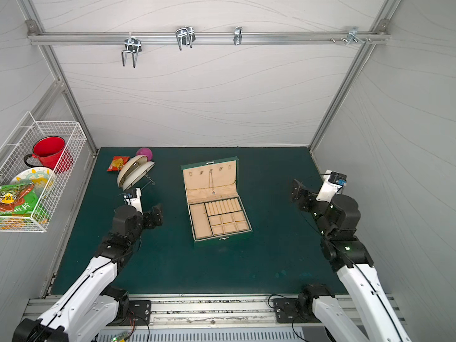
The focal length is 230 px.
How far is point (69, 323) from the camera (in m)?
0.428
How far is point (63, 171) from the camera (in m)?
0.684
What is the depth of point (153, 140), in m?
1.223
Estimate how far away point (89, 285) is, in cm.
50.7
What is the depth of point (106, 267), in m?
0.554
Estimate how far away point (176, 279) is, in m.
0.824
